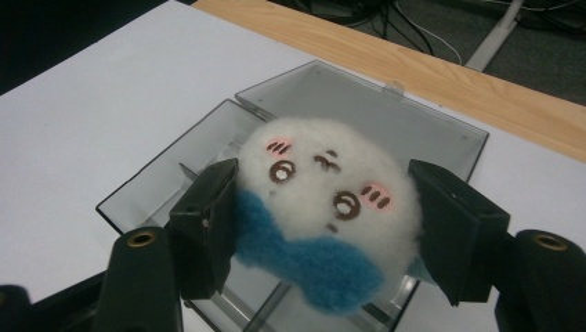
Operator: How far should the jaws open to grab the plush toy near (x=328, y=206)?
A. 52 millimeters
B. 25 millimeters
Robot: A. 52 millimeters
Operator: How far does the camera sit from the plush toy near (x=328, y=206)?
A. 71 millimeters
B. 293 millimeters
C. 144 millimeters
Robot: A. 71 millimeters
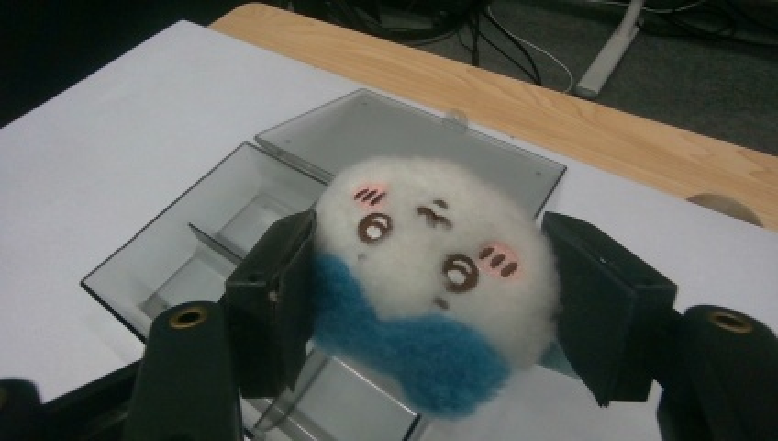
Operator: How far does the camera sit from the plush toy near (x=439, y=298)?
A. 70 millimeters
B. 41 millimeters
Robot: A. 70 millimeters
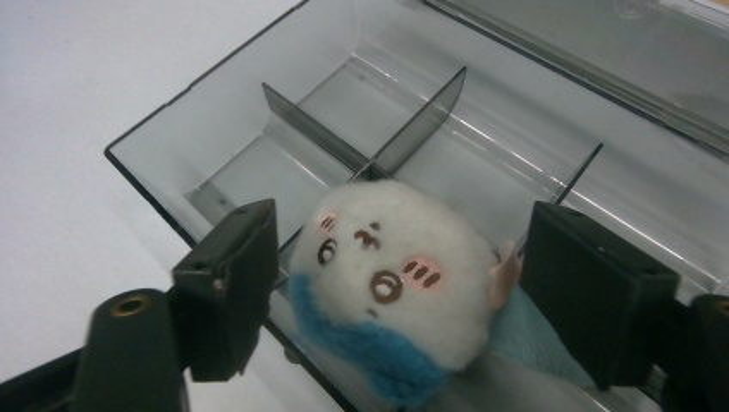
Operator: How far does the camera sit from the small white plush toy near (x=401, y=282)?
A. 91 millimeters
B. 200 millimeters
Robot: A. 91 millimeters
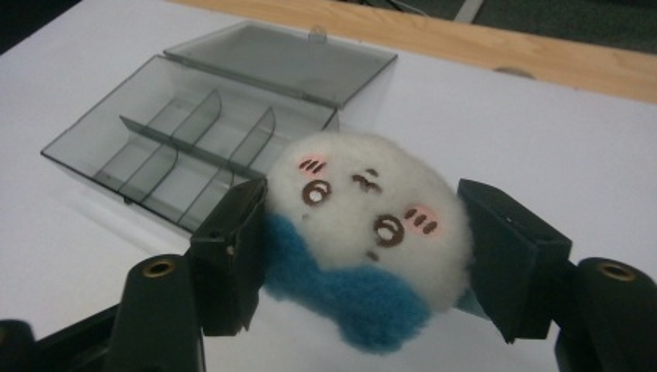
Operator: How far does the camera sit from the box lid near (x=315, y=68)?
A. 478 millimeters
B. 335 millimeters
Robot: B. 335 millimeters
